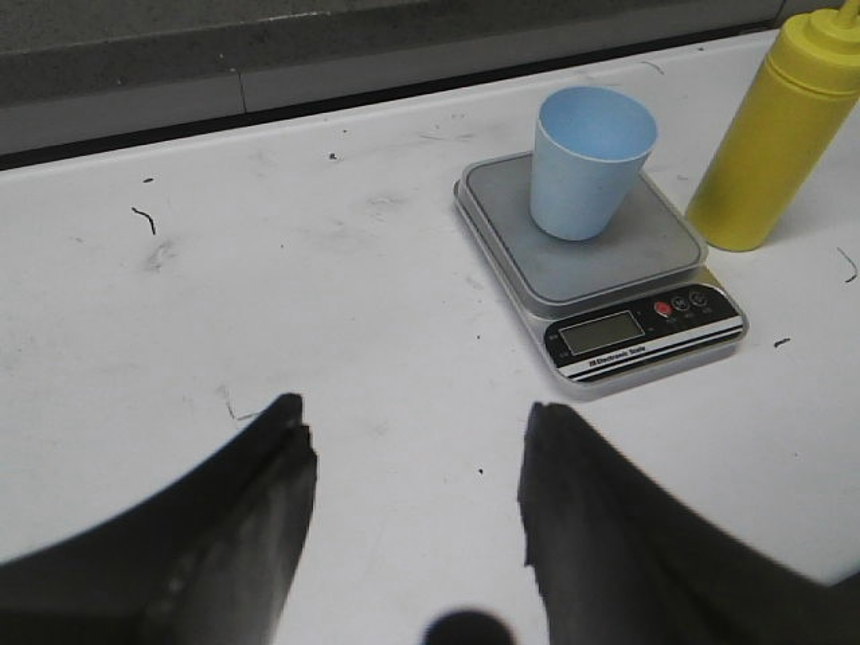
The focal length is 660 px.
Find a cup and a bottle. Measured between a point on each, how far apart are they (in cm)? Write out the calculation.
Cup: pixel (595, 133), depth ≈ 44.5 cm
Bottle: pixel (804, 90), depth ≈ 41.1 cm
Offset in the image plane ≈ 12.1 cm
Depth offset = 44.5 - 41.1 = 3.4 cm
Total distance = √(offset in the image plane² + depth offset²) = √(12.1² + 3.4²) = 12.6 cm
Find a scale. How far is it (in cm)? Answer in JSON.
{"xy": [622, 308], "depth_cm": 44.8}
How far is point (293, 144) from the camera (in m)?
0.567
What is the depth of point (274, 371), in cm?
42.5
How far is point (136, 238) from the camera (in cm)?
48.8
